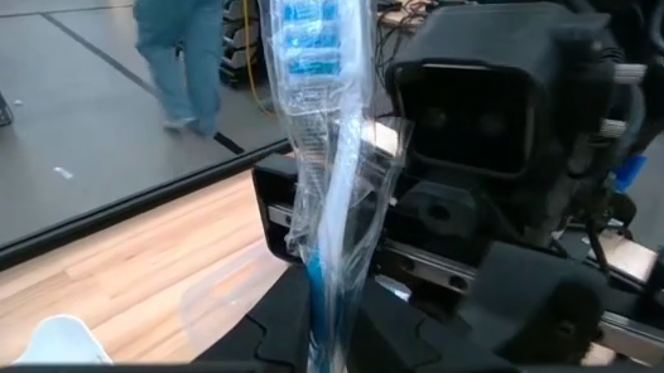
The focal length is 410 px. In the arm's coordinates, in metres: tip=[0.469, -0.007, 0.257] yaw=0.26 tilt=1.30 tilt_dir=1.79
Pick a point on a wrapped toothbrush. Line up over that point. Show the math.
Wrapped toothbrush: pixel (323, 137)
Spot straight below the gripper: (325, 288)
Error right in the image ≈ -0.007 m
Error up in the image ≈ 0.010 m
Image right, in the arm's axes = (cos(yaw), sin(yaw)) = (cos(0.26), sin(0.26)) = (0.966, 0.257)
Image up, in the arm's axes = (-sin(yaw), cos(yaw)) = (-0.257, 0.966)
Move = error right · image right + error up · image up = -0.007 · (0.966, 0.257) + 0.010 · (-0.257, 0.966) = (-0.009, 0.008) m
New position = tip + move = (0.469, -0.007) + (-0.009, 0.008) = (0.460, 0.001) m
Distance to move = √((-0.009)² + 0.008²) = 0.012 m
Lined up before moving (within 0.02 m)? 0.012 < 0.02, so yes
